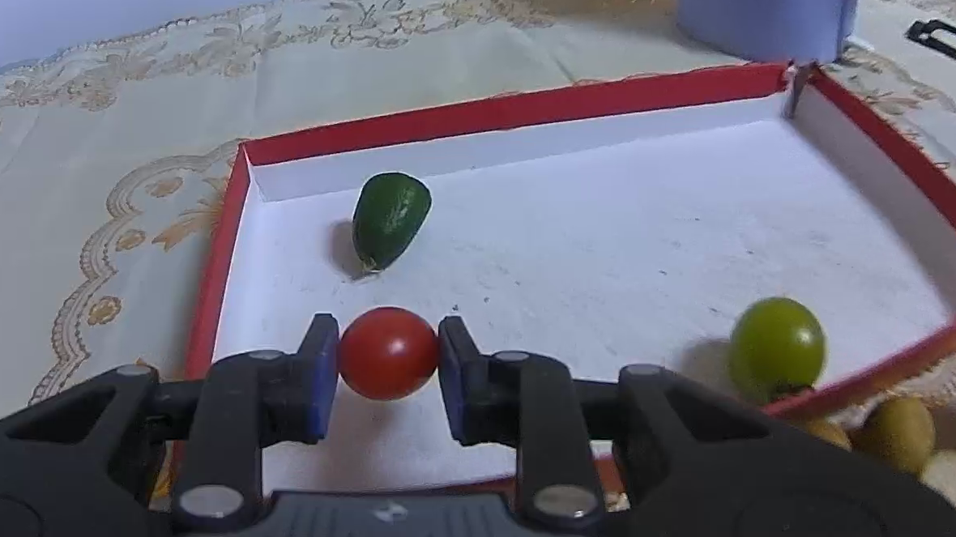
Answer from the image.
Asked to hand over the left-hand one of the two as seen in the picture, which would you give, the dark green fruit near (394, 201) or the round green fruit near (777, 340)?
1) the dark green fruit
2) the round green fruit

1

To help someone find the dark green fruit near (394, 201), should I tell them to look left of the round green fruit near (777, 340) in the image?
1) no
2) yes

2

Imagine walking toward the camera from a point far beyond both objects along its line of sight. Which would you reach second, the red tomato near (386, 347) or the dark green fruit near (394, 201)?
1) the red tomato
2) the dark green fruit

1

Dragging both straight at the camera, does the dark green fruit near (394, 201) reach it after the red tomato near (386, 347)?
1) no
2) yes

2

